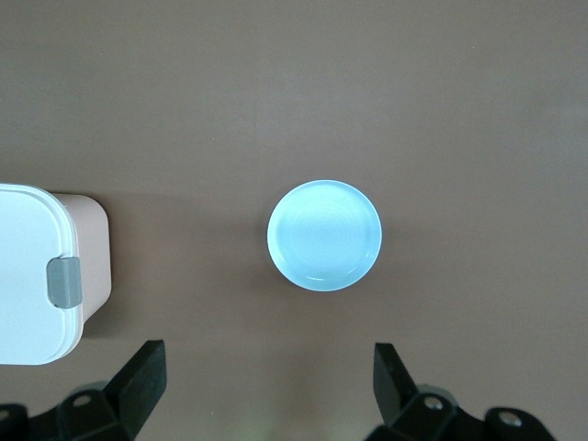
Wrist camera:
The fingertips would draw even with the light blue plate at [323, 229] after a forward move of 42.6 cm.
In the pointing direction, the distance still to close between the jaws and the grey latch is 27.3 cm.
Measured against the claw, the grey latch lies left.
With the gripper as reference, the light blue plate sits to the right.
